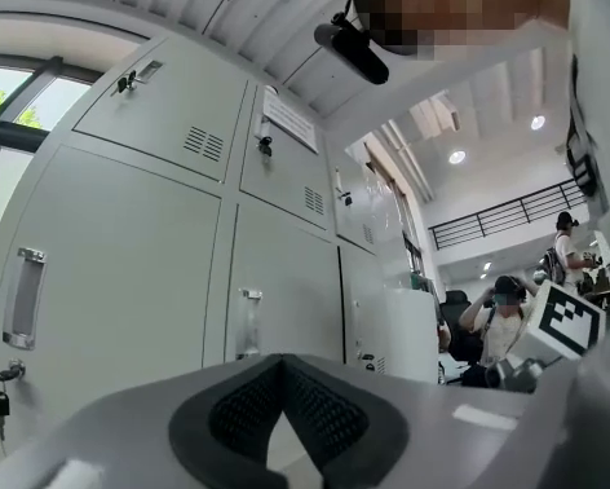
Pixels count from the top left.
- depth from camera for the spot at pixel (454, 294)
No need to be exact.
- 7 ft.
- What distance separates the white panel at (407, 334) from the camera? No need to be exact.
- 2 ft.
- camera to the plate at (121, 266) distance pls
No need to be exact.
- Not in this picture.
